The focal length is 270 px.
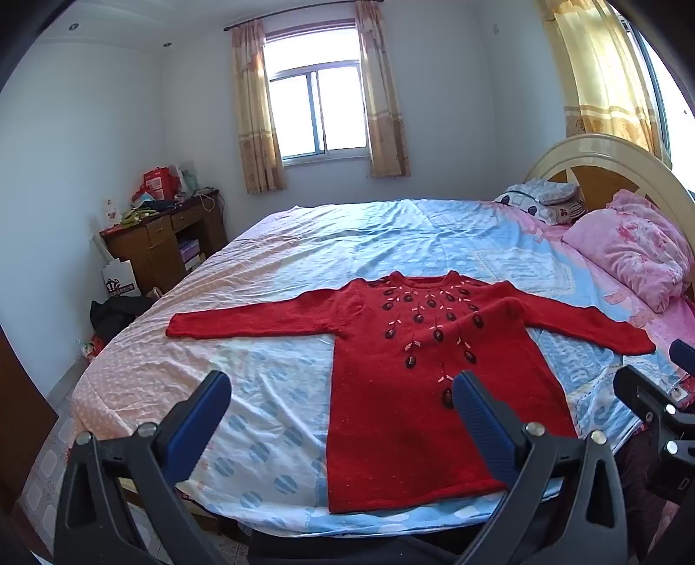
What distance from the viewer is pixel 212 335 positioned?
1.594 ft

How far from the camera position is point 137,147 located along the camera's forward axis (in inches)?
65.00

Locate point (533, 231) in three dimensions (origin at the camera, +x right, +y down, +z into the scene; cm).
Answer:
(80.6, -26.9, 86.2)

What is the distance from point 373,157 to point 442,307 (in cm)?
196.9

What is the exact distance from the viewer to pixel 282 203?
7.801ft

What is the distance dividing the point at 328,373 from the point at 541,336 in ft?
1.28

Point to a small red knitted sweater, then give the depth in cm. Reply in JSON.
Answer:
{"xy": [390, 392], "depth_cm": 34.4}

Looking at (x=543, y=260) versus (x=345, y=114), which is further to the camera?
(x=345, y=114)

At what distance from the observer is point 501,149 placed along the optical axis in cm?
182.1

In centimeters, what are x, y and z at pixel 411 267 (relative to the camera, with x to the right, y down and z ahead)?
(19.2, -7.5, 68.4)

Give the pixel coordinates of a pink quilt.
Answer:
[634,247]

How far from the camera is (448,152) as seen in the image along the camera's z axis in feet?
6.50

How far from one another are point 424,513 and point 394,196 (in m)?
2.37

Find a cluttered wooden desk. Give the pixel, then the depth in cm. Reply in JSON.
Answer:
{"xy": [166, 233], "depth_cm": 163.5}

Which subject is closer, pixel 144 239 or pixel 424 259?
pixel 424 259

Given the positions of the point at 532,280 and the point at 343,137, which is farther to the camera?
the point at 343,137

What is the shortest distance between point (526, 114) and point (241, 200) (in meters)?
2.67

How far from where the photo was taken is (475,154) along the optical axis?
6.384ft

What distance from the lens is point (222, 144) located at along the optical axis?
2.12 metres

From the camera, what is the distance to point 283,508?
23.3cm

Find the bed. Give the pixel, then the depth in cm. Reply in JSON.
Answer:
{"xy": [269, 405], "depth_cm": 34.8}
